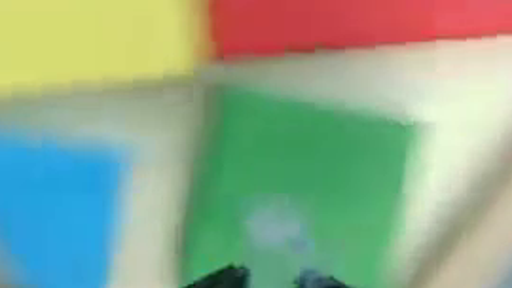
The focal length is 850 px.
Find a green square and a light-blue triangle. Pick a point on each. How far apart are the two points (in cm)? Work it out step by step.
Green square: at (298, 179), depth ~ 14.5 cm
Light-blue triangle: at (42, 198), depth ~ 14.1 cm
Gap in the image plane ~ 4.2 cm
Depth gap = 14.5 - 14.1 = 0.4 cm
Straight-line distance = sqrt(gap in the image plane**2 + depth gap**2) = sqrt(4.2**2 + 0.4**2) = 4.2 cm
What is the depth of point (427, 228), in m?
0.151
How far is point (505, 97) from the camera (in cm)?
15.3
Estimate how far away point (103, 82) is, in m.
0.138
